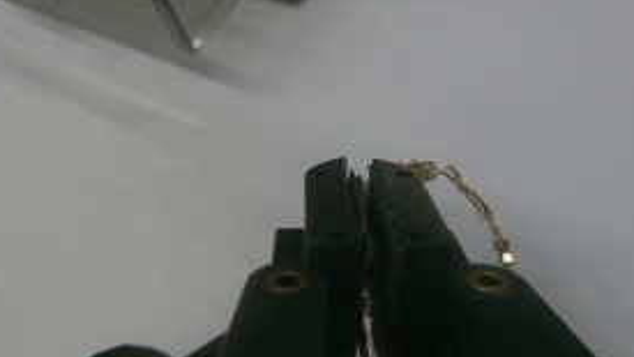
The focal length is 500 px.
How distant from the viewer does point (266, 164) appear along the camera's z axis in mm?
206

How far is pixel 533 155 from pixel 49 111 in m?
0.216

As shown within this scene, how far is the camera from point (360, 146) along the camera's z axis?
0.676ft

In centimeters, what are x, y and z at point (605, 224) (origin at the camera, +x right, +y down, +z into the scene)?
(10.2, 1.6, 17.8)

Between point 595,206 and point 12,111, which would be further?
point 12,111

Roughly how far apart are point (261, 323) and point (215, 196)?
0.463ft

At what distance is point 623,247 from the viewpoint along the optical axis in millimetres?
173

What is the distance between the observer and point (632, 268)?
0.555 ft

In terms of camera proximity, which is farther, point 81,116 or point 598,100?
point 81,116

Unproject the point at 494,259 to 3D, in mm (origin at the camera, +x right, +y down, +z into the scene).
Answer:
(62, 28, 177)

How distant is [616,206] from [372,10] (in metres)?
0.138

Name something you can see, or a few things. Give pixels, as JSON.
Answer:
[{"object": "thin gold chain bracelet", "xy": [469, 203]}]

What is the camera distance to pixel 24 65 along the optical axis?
253 millimetres

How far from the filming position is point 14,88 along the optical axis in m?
0.246

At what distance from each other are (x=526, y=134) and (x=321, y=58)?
9.5 centimetres

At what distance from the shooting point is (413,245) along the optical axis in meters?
0.075

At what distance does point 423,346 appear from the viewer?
7.9 centimetres

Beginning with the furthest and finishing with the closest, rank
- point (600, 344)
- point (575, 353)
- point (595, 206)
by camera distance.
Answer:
point (595, 206) → point (600, 344) → point (575, 353)
